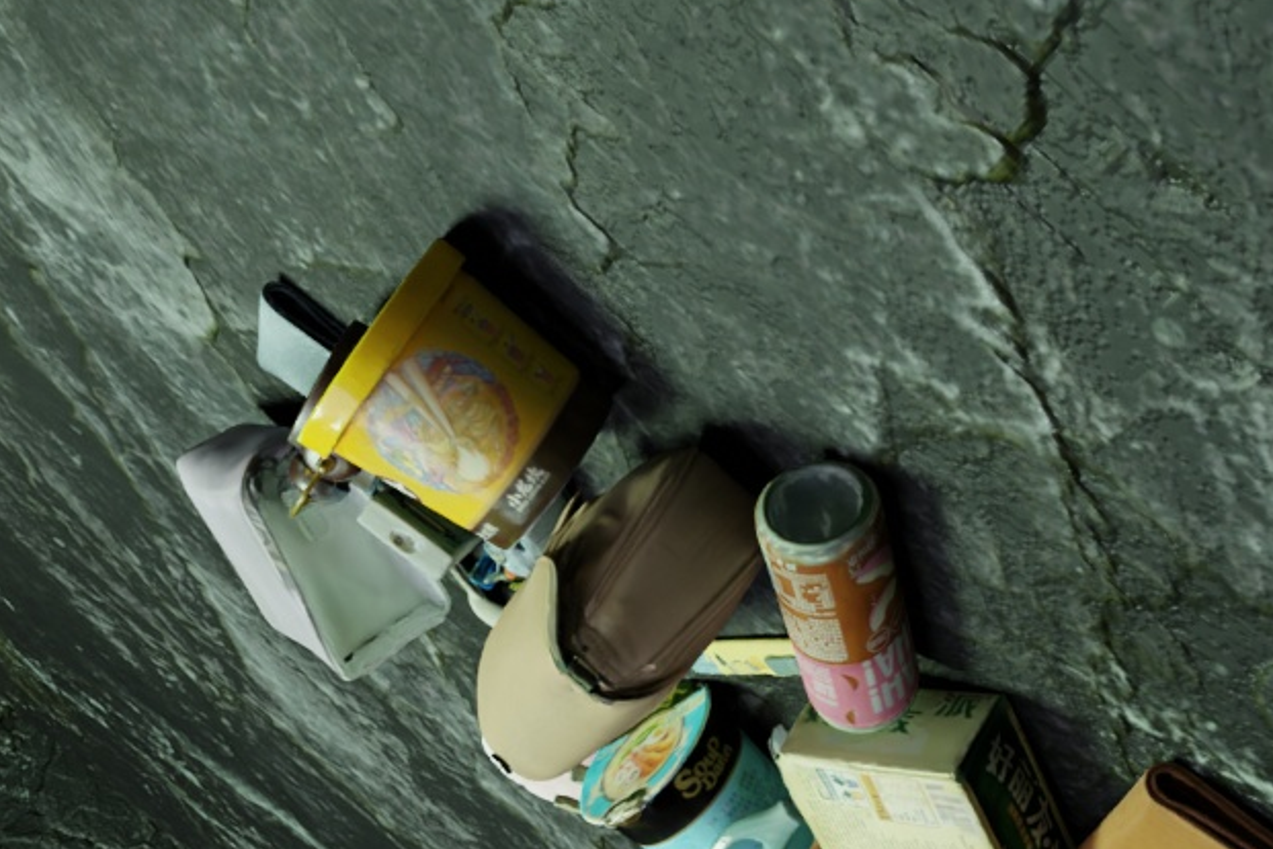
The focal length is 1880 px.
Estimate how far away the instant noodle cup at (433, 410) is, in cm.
91.0
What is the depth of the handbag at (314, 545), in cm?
117.2
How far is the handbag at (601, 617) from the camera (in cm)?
94.1
